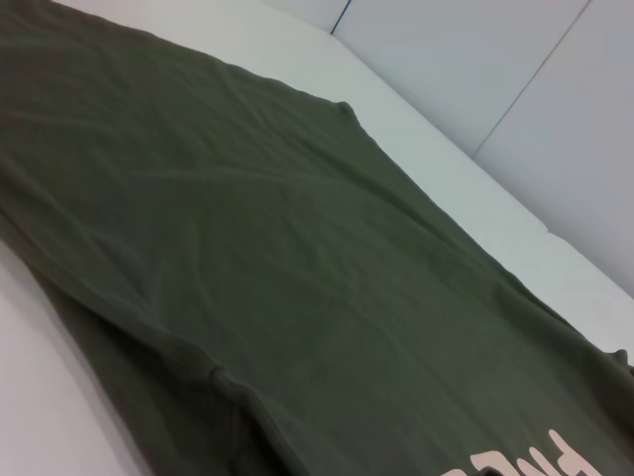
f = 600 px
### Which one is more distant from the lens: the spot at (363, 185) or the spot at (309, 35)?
The spot at (309, 35).

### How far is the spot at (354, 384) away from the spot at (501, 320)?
205 mm.

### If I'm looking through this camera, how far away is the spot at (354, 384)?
310 mm.

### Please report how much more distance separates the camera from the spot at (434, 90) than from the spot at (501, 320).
558 mm.

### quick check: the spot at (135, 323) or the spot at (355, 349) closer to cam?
The spot at (135, 323).

